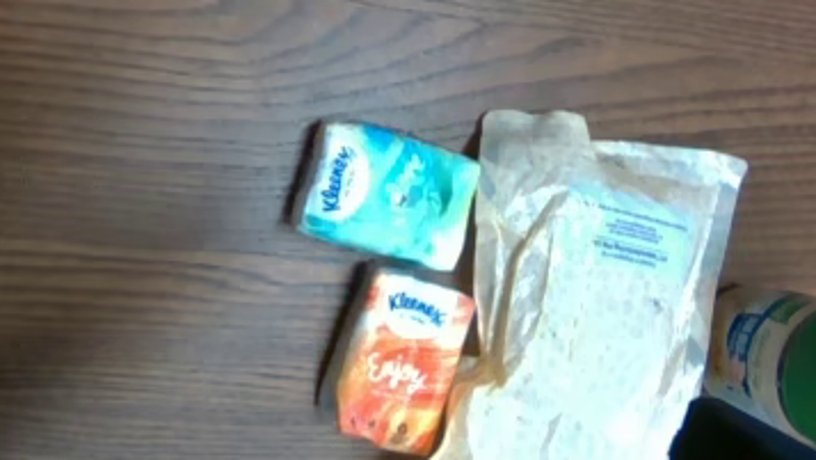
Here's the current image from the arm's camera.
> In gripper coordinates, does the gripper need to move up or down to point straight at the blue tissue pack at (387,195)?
down
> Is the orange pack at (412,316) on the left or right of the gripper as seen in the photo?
right
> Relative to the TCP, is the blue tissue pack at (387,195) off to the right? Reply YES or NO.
YES
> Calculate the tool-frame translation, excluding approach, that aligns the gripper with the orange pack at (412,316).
43 millimeters to the right / 135 millimeters down
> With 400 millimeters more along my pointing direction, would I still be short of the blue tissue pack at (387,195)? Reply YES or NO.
NO
